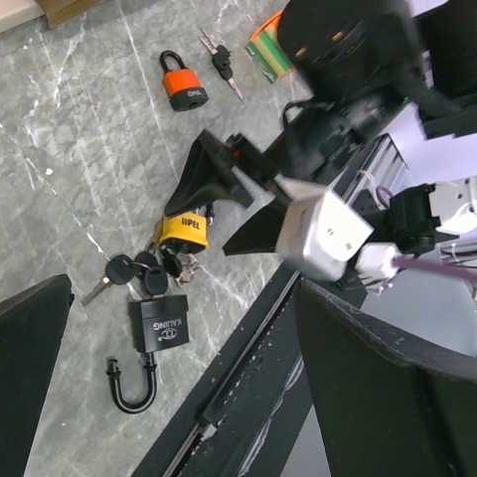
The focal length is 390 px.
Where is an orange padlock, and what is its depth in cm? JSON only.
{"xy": [188, 94], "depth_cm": 44.6}
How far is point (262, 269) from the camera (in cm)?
49.7
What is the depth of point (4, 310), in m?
0.10
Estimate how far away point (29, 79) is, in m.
0.36
